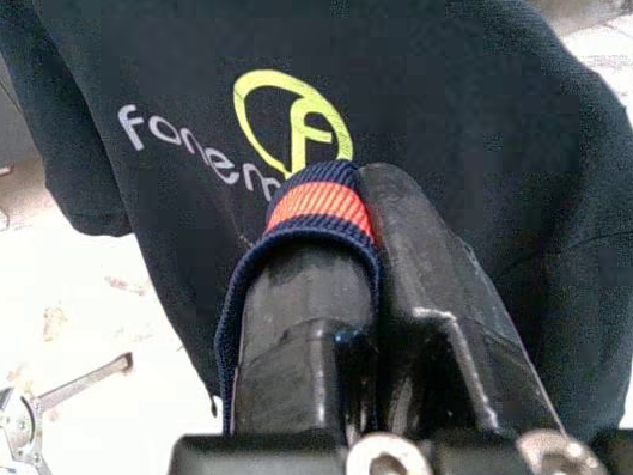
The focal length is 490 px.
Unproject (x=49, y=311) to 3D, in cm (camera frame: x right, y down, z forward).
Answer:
(-54.8, 15.3, 96.3)

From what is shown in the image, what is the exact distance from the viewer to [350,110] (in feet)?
0.655

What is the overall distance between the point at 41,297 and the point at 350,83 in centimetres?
101.3

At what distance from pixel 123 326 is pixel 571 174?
92.4 cm

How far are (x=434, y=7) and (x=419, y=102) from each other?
0.033m

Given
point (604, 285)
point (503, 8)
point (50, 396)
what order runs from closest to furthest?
1. point (503, 8)
2. point (604, 285)
3. point (50, 396)

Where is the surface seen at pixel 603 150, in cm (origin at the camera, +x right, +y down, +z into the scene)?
(8.0, -2.5, 13.8)

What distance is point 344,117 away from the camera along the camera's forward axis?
0.205 meters

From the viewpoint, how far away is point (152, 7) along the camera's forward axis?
236 millimetres

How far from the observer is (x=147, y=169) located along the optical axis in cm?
36.4

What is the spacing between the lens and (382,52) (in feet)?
0.542

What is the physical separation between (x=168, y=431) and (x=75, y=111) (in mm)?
612

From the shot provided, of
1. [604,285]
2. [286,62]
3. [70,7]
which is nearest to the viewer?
[604,285]

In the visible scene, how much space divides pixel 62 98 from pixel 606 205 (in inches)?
14.13

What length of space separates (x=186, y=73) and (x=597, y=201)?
0.208 meters

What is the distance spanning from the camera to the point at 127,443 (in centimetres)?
79.3

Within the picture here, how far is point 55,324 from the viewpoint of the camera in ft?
3.090

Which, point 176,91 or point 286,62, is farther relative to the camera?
point 176,91

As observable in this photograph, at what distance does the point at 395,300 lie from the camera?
61 mm

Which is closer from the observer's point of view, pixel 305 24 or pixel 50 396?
pixel 305 24

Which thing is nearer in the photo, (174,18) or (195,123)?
(174,18)

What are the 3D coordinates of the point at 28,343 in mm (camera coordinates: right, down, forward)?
(-567, 210, 920)

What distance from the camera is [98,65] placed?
295 millimetres
